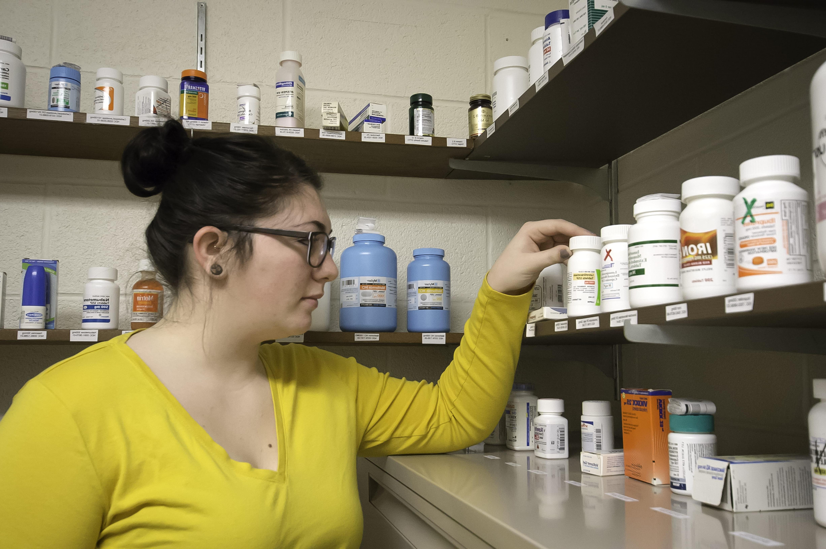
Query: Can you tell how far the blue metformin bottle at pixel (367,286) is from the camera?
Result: 137.6 cm
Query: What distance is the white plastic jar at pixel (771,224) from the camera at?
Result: 75.1 cm
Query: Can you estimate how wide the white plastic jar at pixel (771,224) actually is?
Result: 6.7 cm
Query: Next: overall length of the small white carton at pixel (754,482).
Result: 12.8 cm
